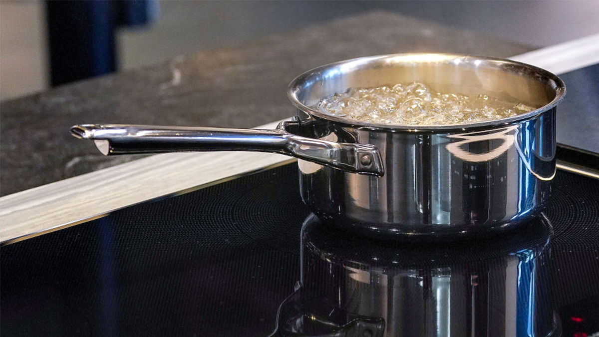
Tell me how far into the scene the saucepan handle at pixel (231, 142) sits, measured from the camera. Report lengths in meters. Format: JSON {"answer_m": 0.760}
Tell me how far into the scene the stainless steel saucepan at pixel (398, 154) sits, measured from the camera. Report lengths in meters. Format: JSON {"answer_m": 0.772}
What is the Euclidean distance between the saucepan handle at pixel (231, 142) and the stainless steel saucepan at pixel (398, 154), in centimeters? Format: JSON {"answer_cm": 10.1}
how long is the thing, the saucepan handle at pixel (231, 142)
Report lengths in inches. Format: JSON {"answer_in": 7.2}
